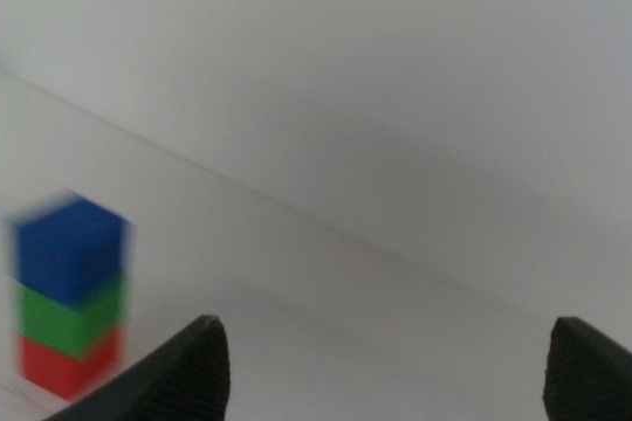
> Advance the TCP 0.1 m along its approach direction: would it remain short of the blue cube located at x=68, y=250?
yes
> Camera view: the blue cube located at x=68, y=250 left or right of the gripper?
left
